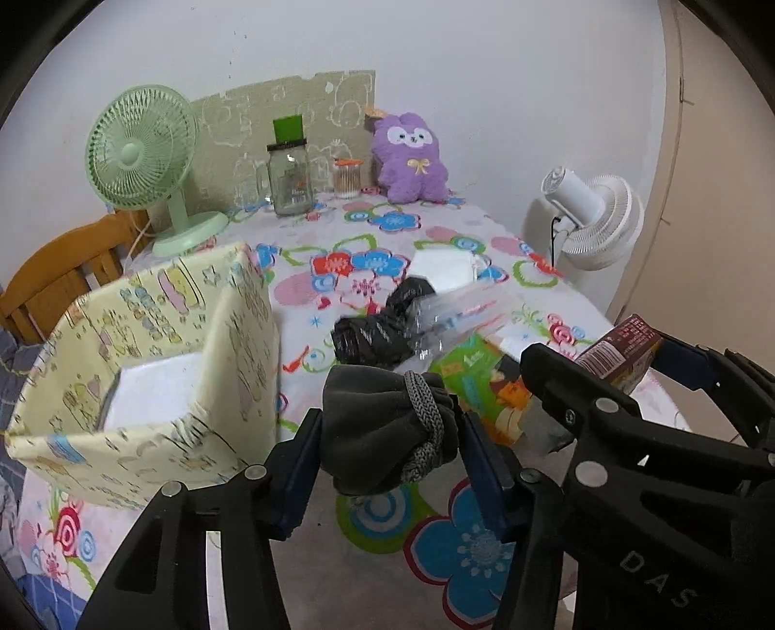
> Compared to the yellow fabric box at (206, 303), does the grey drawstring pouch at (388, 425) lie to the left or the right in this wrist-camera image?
right
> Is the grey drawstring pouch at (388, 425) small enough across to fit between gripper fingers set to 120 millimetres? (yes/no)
Yes.
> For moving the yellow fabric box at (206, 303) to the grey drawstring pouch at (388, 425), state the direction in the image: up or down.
down
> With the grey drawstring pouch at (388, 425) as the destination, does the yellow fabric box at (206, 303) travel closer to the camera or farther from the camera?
closer
